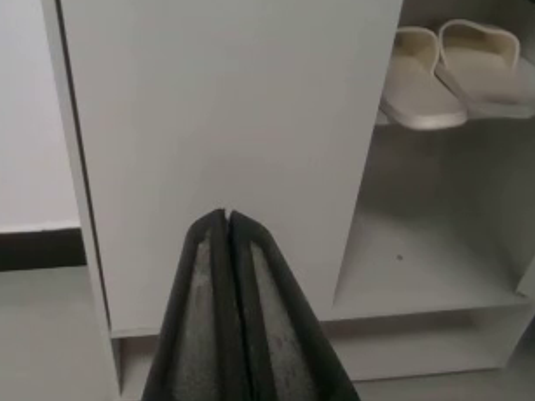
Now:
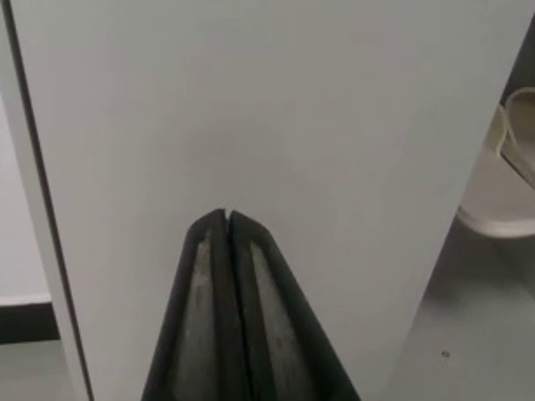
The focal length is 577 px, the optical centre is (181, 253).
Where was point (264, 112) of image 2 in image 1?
[233, 6]
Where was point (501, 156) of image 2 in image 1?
[434, 74]
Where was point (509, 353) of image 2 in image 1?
[454, 255]
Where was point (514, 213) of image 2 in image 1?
[437, 111]
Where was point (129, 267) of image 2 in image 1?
[136, 136]
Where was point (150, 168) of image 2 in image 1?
[152, 50]
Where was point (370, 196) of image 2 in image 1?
[315, 79]
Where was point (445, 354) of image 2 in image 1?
[399, 256]
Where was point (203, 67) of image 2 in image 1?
out of view
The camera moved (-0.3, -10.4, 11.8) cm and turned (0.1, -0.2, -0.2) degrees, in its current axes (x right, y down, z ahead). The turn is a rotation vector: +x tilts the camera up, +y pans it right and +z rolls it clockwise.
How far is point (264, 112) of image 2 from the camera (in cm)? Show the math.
In image 1: (233, 6)
Lens distortion: small
Corrected for the turn = (233, 6) rotated by (-0.1, 0.2, 0.2) degrees = (236, 7)
Shift in y = 7 - 112 = -105 px
Pixels from centre = 7 - 253 = -246 px
Depth = (focal length × move down - pixels from centre × move ahead) / shift = (577 × (-10.4) - (-246) × 11.8) / (-105) = (-6000.8 - (-2902.8)) / (-105) = -3098 / (-105) = 29.5 cm
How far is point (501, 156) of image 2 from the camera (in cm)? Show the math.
In image 1: (434, 74)
Lens distortion: small
Corrected for the turn = (434, 74) rotated by (-0.1, 0.2, 0.2) degrees = (437, 76)
Shift in y = 76 - 156 = -80 px
Pixels from centre = 76 - 253 = -177 px
Depth = (focal length × move down - pixels from centre × move ahead) / shift = (577 × (-10.4) - (-177) × 11.8) / (-80) = (-6000.8 - (-2088.6)) / (-80) = -3912.2 / (-80) = 48.9 cm
